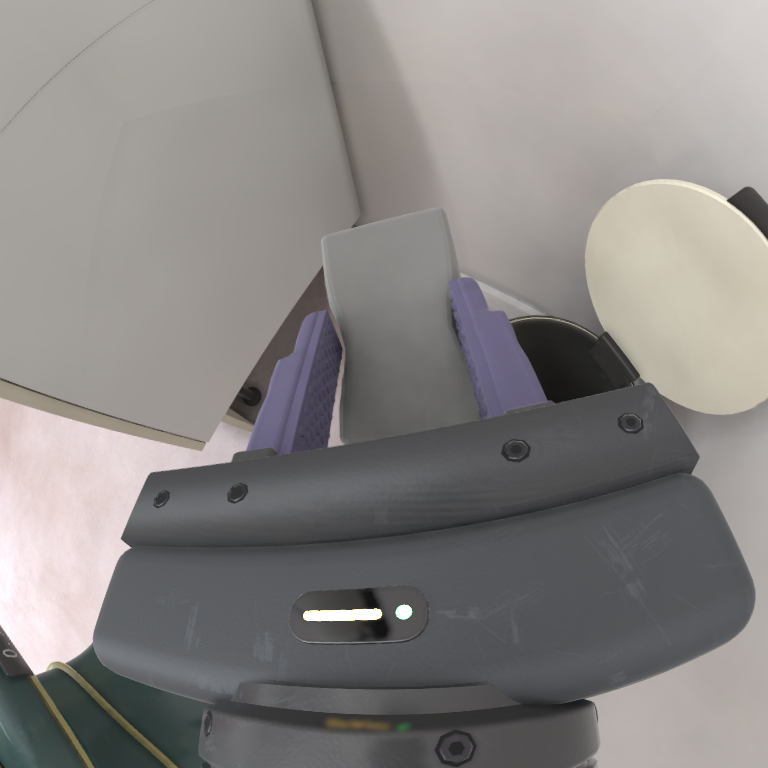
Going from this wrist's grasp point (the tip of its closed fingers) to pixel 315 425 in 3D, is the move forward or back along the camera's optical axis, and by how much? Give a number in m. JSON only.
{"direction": "back", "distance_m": 0.039}

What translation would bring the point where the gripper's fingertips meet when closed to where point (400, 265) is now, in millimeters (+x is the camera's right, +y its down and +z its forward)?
(3, -23, 8)

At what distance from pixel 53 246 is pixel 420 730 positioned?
0.389 metres

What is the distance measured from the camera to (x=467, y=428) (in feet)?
0.214

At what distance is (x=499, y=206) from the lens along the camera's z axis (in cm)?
51.4

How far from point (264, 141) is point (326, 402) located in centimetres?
43.4

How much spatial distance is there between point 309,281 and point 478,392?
64.3 centimetres

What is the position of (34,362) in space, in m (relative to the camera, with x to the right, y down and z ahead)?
(-0.334, -0.021, 0.262)

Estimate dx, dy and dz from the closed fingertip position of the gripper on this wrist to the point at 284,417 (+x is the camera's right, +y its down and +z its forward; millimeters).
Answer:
(-30, 36, -49)

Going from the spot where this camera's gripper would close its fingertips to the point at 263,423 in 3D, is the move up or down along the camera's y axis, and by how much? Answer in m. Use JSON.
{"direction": "down", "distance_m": 0.038}

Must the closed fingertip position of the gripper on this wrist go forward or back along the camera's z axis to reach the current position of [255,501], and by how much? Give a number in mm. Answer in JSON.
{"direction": "back", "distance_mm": 86}

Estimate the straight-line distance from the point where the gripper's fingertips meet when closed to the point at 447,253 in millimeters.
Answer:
36

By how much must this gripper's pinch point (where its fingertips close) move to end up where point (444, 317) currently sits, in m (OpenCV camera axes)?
(0.020, 0.001, -0.005)

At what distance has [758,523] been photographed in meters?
0.210

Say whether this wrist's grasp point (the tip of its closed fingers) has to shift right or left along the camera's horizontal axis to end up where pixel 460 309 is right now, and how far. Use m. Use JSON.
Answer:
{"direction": "right", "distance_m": 0.021}

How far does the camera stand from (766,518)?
0.664ft

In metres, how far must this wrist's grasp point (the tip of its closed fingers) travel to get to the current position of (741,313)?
0.309

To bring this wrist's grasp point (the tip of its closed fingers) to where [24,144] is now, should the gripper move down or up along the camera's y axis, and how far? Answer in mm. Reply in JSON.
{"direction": "up", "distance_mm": 155}

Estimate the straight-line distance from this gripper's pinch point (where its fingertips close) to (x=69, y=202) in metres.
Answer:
0.312

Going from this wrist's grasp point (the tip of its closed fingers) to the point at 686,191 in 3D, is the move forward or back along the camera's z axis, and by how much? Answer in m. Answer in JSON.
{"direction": "forward", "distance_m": 0.064}
